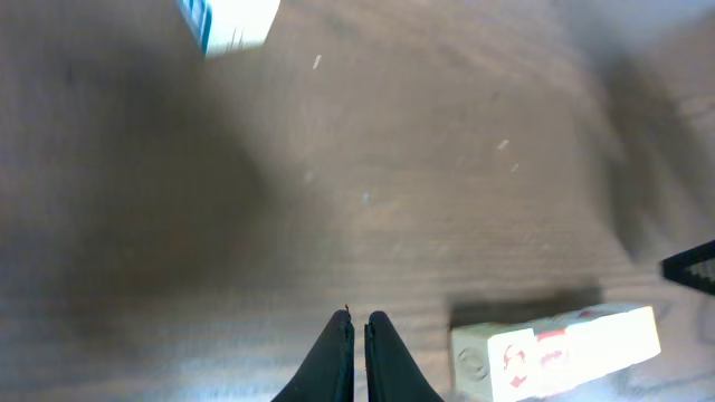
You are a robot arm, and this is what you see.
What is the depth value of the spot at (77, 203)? 129 millimeters
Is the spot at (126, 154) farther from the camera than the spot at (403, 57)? no
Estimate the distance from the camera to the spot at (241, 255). 153 millimeters
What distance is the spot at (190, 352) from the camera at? 137 millimeters
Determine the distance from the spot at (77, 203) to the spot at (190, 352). 68 millimeters
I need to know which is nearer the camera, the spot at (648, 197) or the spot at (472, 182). the spot at (472, 182)
